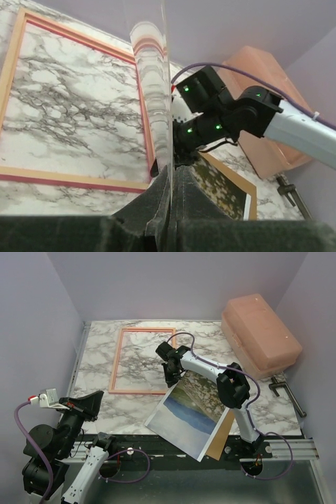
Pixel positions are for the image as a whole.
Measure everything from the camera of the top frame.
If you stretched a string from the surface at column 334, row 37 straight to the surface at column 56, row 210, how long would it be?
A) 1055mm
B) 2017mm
A
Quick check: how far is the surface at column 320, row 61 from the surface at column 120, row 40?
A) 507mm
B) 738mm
B
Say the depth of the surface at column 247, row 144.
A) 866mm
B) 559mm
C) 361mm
A
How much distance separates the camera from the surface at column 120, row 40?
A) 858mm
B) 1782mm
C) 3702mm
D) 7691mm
A
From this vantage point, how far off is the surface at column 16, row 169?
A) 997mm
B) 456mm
B
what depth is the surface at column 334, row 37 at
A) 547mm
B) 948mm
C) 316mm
B
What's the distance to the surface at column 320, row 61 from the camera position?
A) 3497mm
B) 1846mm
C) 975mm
C
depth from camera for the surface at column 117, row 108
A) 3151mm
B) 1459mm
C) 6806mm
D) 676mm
D
